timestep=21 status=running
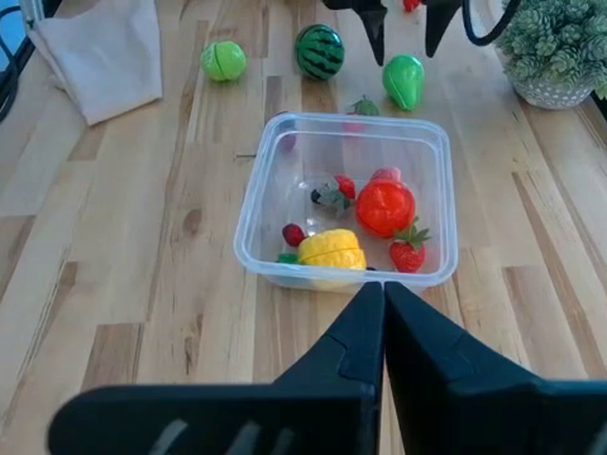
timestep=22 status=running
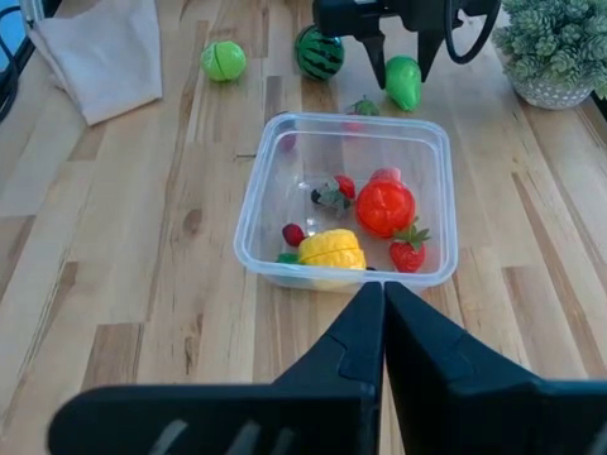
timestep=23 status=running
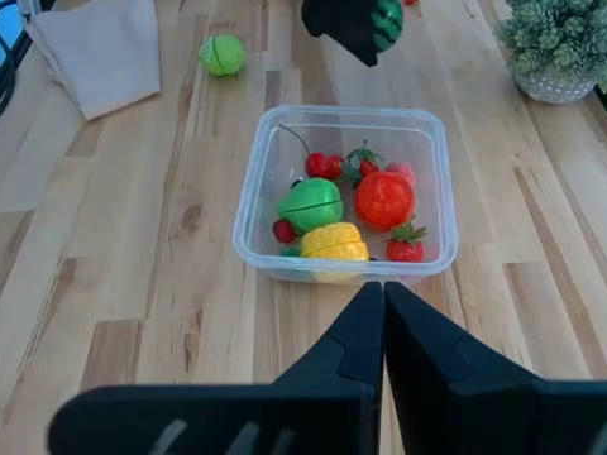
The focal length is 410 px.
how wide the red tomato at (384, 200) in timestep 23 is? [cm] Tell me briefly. Around 5.4 cm, I'd say.
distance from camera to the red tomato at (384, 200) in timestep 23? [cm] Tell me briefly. 36.1 cm or so.
